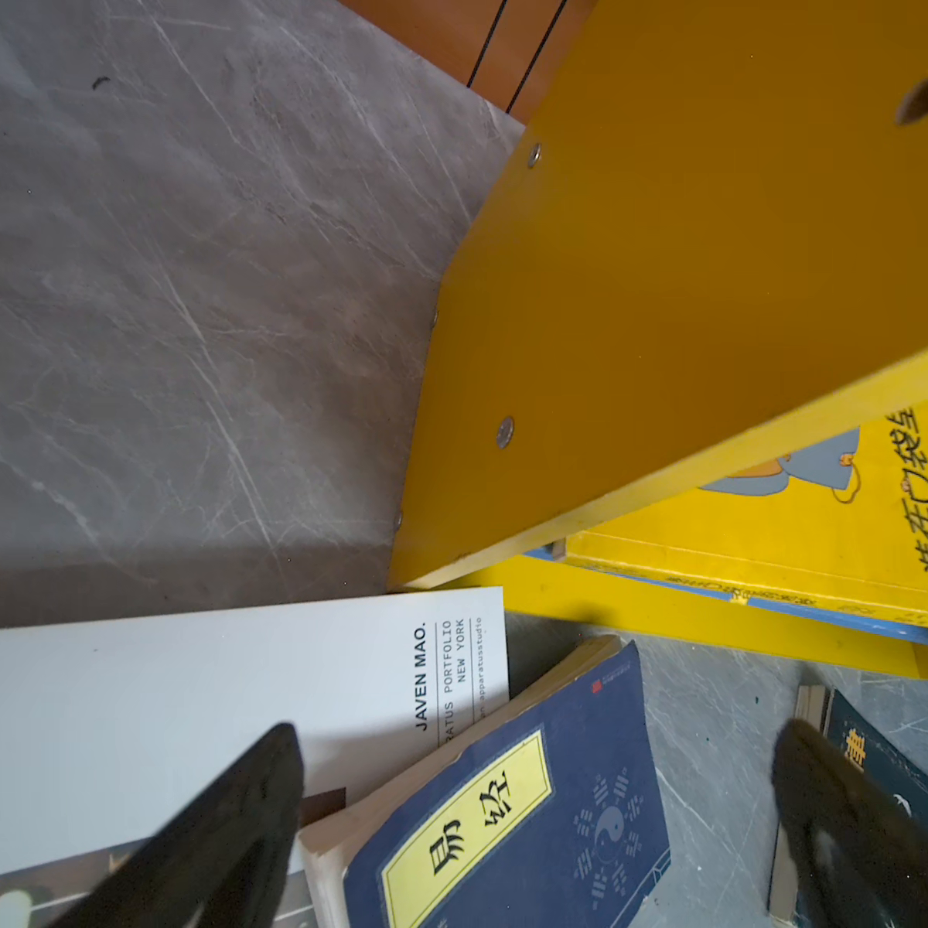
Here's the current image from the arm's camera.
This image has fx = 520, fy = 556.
The lateral and vertical move bringing the gripper in line with the navy book near (x=532, y=836) is 0 cm left and 17 cm down.
Judging by the wrist camera, the tool tip reaches alignment with the yellow title label near (x=506, y=790) by moving down.
The gap between the jaw tips and the yellow book near (x=826, y=530) is about 15 cm.
To line up with the yellow title label near (x=506, y=790), the gripper must shift left.
The yellow title label near (x=506, y=790) lies ahead of the gripper tips, along the gripper axis, by 9 cm.
The forward distance from the fingertips along the gripper's pointing direction to the navy book near (x=532, y=836) is 8 cm.
